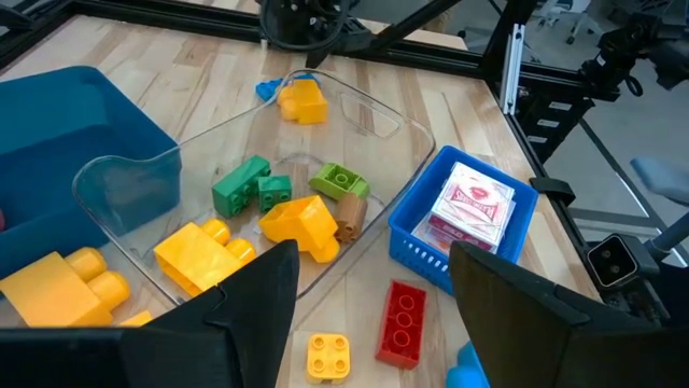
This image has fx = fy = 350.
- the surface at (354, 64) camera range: 24 inches
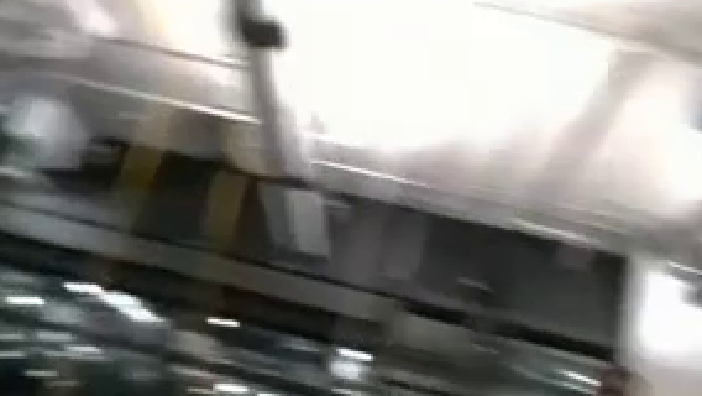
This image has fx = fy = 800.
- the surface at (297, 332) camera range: 184 inches
